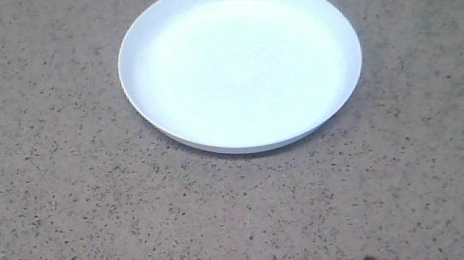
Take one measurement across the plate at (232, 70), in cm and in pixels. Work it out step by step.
Physical size: about 17.6 cm
Opposite edges: (118, 71), (359, 71)
Apparent size = 359 - 118 = 241 px
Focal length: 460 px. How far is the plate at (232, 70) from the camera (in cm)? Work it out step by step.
Depth = focal length * physical size / apparent size = 460 * 17.6 / 241 = 33.6 cm
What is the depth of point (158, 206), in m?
0.31
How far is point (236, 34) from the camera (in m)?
0.39
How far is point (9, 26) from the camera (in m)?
0.41
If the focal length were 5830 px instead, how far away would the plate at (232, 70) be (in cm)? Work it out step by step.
Depth = focal length * physical size / apparent size = 5830 * 17.6 / 241 = 425.8 cm
